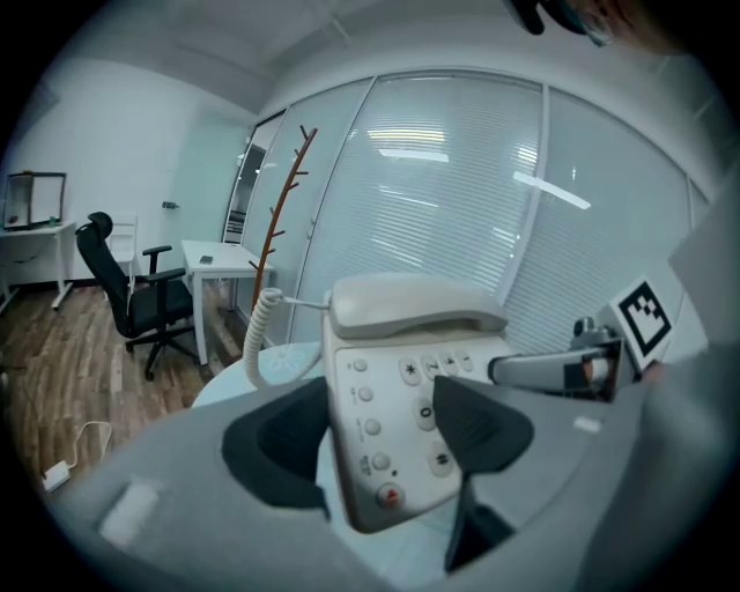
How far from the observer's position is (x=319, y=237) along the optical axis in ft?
3.377

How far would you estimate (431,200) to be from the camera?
0.720 metres

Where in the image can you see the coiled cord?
(260, 335)

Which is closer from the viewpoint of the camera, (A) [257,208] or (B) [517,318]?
(B) [517,318]

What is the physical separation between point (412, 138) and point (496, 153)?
0.427 meters

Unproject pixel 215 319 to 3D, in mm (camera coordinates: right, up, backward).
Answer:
(-1564, -264, -1388)

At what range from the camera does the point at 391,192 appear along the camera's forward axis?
804mm

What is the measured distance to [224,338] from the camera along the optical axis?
124.8 cm

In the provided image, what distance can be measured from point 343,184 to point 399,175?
34.1 centimetres

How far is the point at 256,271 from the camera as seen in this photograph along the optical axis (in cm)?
113.9

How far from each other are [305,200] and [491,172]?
1094mm

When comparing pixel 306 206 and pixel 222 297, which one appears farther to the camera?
pixel 222 297

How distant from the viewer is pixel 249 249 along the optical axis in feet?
4.798

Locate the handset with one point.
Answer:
(412, 305)

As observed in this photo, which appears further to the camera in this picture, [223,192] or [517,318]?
[223,192]

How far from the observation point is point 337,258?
0.978 metres

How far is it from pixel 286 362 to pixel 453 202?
92.2cm

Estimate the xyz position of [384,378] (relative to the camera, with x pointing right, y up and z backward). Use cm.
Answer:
(0.8, -5.3, -10.2)

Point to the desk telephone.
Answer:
(404,392)

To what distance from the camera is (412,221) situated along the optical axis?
77.1 centimetres
